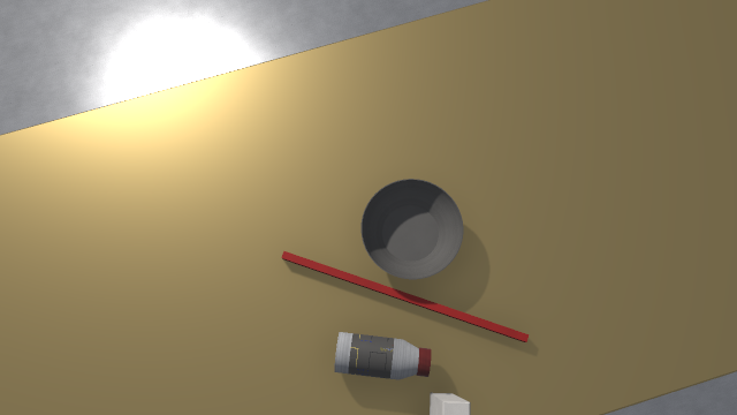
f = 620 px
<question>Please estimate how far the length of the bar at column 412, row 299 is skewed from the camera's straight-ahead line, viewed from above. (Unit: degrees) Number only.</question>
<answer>70</answer>
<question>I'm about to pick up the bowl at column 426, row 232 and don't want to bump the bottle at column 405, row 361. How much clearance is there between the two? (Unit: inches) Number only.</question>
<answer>2.6</answer>
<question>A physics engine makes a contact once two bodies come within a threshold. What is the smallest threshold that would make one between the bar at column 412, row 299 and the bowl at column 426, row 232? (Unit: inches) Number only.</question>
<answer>0.8</answer>
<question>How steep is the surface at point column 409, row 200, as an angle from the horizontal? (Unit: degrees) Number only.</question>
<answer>41</answer>
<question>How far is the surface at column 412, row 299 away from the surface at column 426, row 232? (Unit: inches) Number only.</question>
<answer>3.2</answer>
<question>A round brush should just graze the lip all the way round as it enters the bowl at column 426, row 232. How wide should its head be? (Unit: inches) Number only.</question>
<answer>4.4</answer>
